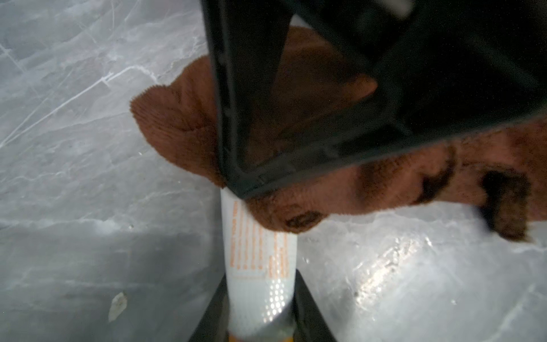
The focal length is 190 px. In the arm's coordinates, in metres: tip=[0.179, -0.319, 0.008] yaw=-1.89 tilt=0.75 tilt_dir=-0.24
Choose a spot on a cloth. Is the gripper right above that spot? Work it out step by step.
Cloth: at (485, 170)
Going straight down, the gripper lands at: (266, 279)
Error right in the picture ≈ 0.110 m
Error up in the picture ≈ 0.048 m
Picture right, in the arm's axes = (cos(yaw), sin(yaw)) = (cos(-1.89), sin(-1.89)) = (-0.314, -0.949)
Picture up, in the arm's axes = (-sin(yaw), cos(yaw)) = (0.949, -0.314)
Move = error right × picture right + error up × picture up = 0.110 × (-0.314, -0.949) + 0.048 × (0.949, -0.314) = (0.011, -0.119) m
Goal = tip + move = (0.179, -0.319) + (0.011, -0.119) = (0.190, -0.438) m
Length of the move = √(0.011² + (-0.119)²) = 0.120 m
Lined up (within 0.02 m)? 0.120 ≥ 0.02, so no
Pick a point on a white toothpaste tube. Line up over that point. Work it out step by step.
White toothpaste tube: at (259, 250)
Going straight down, the gripper lands at: (266, 279)
Error right in the picture ≈ -0.002 m
Error up in the picture ≈ 0.014 m
Picture right, in the arm's axes = (cos(yaw), sin(yaw)) = (cos(-1.89), sin(-1.89)) = (-0.314, -0.949)
Picture up, in the arm's axes = (-sin(yaw), cos(yaw)) = (0.949, -0.314)
Move = error right × picture right + error up × picture up = -0.002 × (-0.314, -0.949) + 0.014 × (0.949, -0.314) = (0.014, -0.002) m
Goal = tip + move = (0.179, -0.319) + (0.014, -0.002) = (0.193, -0.321) m
Length of the move = √(0.014² + (-0.002)²) = 0.014 m
Already lined up (within 0.02 m)? 0.014 < 0.02, so yes
